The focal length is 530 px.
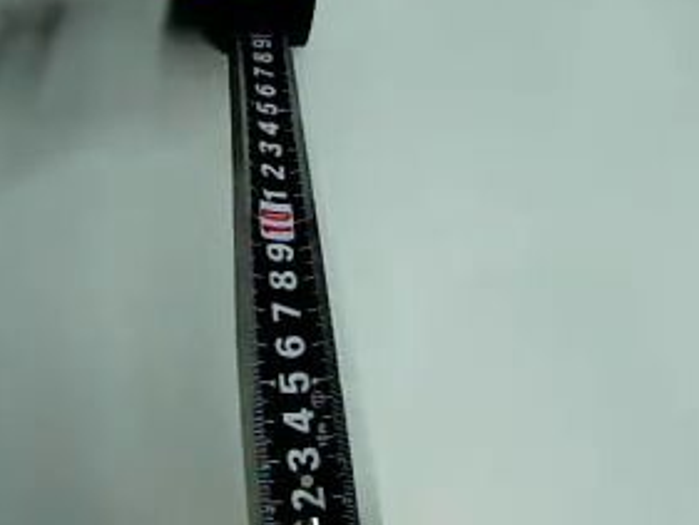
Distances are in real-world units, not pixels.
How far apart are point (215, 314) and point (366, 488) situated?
0.07 meters

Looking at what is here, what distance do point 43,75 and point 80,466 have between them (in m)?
0.18

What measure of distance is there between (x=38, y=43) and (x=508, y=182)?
0.775ft

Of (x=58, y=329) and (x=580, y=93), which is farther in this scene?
(x=580, y=93)

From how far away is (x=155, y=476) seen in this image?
0.13m

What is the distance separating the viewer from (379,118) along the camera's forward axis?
0.639 ft

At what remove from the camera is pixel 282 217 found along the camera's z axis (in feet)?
0.51

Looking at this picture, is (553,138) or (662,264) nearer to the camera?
(662,264)

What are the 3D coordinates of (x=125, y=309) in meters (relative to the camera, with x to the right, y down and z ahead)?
(-0.070, 0.014, 0.154)

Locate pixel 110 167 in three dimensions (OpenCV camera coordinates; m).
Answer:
(-0.089, -0.036, 0.181)

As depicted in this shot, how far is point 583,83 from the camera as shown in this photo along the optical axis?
0.21m

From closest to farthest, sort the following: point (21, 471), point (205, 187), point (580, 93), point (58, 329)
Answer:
point (21, 471)
point (58, 329)
point (205, 187)
point (580, 93)

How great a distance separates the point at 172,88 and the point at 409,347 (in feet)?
0.46

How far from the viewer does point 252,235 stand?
0.15 metres

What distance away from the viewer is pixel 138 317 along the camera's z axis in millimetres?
153

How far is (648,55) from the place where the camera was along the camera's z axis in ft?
0.73

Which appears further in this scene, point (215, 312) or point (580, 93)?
point (580, 93)

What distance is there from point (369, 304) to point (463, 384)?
0.04 meters

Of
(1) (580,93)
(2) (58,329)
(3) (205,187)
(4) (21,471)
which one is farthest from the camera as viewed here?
(1) (580,93)

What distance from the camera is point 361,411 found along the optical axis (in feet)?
0.47

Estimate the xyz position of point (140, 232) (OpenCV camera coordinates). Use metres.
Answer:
(-0.070, -0.010, 0.167)

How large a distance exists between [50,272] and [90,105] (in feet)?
0.26

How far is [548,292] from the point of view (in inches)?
6.36
